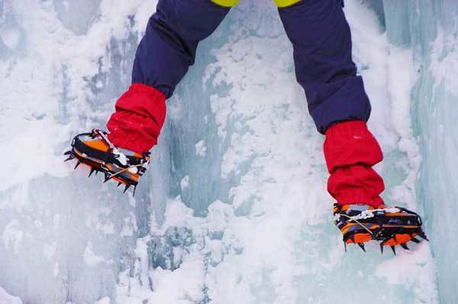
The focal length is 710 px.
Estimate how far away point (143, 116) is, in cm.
233.3
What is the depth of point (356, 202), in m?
2.26
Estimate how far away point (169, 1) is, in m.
2.40
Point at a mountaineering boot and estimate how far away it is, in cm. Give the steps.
Position in the image: (378, 225)
Opposite edges: (334, 220), (424, 232)
Size in the image = √((424 - 334)² + (232 - 220)²) = 91 px
True size ≈ 28.5 cm
Distance from the camera = focal length × true size / size in the image = 710 × 28.5 / 91 = 222.4 cm
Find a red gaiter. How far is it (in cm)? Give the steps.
Position in the image: (353, 164)
Opposite edges: (344, 121), (361, 203)
Size in the image = √((361 - 344)² + (203 - 121)²) = 84 px
True size ≈ 26.9 cm
Distance from the camera = focal length × true size / size in the image = 710 × 26.9 / 84 = 227.4 cm
